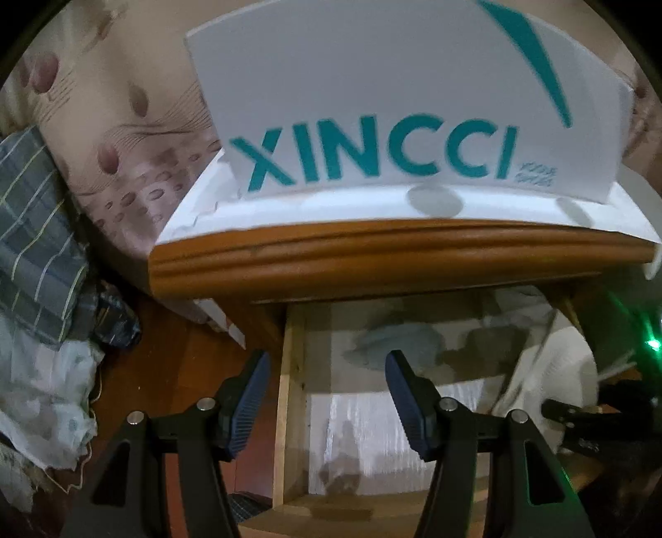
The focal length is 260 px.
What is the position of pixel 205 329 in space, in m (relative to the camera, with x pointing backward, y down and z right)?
(-0.673, 0.130, -0.353)

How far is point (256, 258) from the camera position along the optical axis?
0.411ft

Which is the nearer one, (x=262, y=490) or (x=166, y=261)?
(x=166, y=261)

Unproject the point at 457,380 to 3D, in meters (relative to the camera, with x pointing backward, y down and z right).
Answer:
(-0.260, 0.115, 0.156)

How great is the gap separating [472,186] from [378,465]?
0.896ft

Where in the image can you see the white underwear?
(549, 373)

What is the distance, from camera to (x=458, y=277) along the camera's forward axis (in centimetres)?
11.6

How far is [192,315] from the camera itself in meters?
0.595

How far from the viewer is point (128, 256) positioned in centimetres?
48.8

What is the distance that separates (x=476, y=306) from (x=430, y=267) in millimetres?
255

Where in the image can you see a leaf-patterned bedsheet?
[124, 137]

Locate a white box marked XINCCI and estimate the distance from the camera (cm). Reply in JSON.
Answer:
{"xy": [392, 112], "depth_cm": 10.0}

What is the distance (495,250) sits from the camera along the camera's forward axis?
10.8 cm

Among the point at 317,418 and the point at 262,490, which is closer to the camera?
the point at 317,418

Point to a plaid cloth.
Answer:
(37,215)

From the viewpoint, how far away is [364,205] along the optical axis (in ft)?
0.411

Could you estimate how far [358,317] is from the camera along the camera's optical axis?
33.4 cm

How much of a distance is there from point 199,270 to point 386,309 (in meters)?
0.257

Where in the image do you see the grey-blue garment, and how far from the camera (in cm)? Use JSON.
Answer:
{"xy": [392, 343], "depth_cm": 30.5}

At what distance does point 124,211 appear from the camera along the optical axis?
16.92 inches

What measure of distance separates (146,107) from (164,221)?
256 millimetres

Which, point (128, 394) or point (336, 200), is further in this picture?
point (128, 394)
